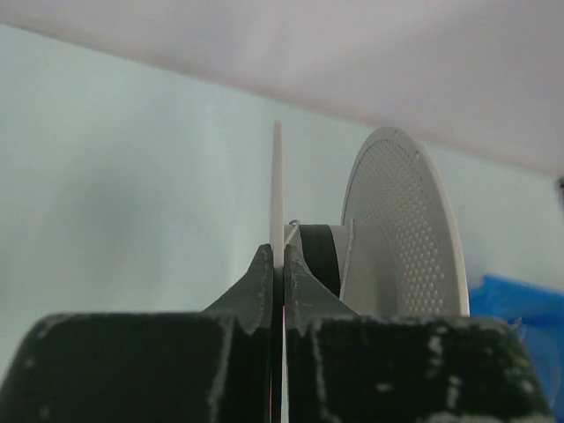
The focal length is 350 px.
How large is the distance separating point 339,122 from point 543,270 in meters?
0.491

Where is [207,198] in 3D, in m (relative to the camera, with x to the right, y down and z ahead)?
(-0.110, -0.022, 0.489)

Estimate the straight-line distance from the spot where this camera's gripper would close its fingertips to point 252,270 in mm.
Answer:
36

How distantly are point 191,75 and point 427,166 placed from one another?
51.1 centimetres

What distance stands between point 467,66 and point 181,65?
450 mm

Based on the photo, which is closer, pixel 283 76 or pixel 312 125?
pixel 283 76

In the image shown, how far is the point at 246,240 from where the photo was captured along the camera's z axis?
0.486m

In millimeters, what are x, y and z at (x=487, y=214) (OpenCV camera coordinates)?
(398, 1, 671)

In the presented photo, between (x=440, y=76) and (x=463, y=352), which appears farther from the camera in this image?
(x=440, y=76)

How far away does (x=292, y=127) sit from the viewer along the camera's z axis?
0.591 metres

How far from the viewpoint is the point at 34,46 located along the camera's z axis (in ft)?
1.599

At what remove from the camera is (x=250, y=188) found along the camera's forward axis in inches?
20.44

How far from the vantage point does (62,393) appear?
30 mm

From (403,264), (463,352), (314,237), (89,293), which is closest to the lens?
(463,352)

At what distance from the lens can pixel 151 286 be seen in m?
0.421

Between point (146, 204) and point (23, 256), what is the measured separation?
0.147 metres

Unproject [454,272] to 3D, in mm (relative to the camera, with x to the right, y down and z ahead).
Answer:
(61, 21, 123)

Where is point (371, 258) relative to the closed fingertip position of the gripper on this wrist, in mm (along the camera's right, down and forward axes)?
(47, 6, 31)

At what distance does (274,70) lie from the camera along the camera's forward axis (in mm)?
551

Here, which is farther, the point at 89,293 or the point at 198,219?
the point at 198,219

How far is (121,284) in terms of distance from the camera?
0.410m

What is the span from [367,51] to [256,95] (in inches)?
7.60

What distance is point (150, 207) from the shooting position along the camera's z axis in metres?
0.457

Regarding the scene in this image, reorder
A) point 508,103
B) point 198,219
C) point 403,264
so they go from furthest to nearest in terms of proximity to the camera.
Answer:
point 508,103 > point 198,219 > point 403,264

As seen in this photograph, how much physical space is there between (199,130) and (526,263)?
0.649m

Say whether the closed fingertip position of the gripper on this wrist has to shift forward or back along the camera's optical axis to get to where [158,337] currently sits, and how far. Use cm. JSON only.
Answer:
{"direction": "back", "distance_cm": 11.6}

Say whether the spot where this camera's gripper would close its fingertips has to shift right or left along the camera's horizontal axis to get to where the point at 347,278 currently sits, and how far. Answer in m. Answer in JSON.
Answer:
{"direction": "right", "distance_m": 0.035}
